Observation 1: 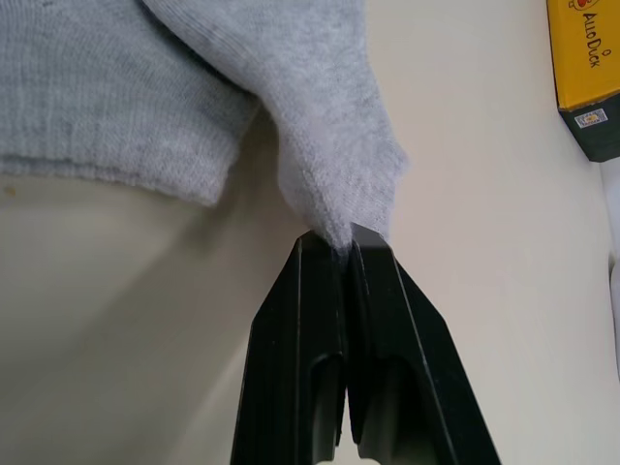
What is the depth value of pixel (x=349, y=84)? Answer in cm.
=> 13.3 cm from the camera.
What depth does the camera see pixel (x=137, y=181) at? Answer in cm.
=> 8.2 cm.
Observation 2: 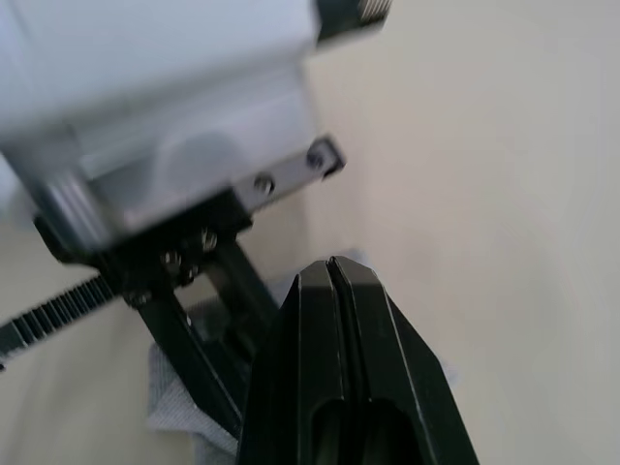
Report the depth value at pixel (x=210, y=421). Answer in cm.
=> Close to 11.4 cm.
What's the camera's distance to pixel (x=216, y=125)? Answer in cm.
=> Maybe 7.6 cm.
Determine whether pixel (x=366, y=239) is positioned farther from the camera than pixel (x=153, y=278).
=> Yes.
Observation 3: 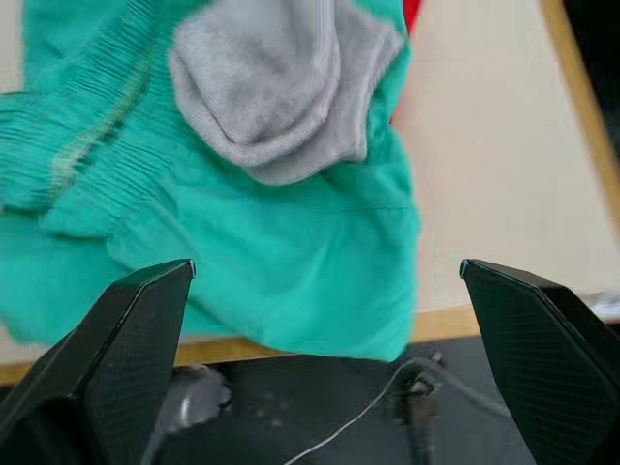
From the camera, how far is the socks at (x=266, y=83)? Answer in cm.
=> Approximately 17.2 cm.
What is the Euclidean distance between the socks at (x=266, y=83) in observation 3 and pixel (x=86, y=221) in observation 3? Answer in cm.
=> They're about 10.3 cm apart.
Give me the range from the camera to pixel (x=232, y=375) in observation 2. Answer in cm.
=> Looks like 10.2 cm.
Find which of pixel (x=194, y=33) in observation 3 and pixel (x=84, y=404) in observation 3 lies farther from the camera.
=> Pixel (x=194, y=33) in observation 3, by depth.
